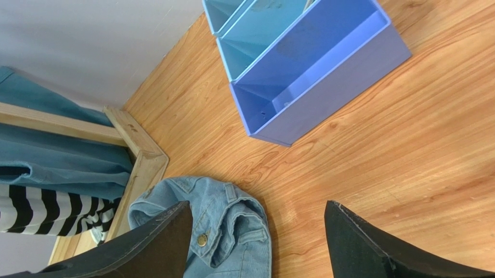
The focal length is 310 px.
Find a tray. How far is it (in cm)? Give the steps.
Position in the image: (330, 94)
Edges: (285, 30), (341, 106)
Size in the image = sqrt((341 - 285)**2 + (106 - 30)**2) = 94 px
Real size ~ 9.9 cm
Depth = focal length * real size / size in the image = 310 * 9.9 / 94 = 32.6 cm
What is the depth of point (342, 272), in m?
0.115
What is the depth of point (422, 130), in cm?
28.6
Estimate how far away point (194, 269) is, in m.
0.453
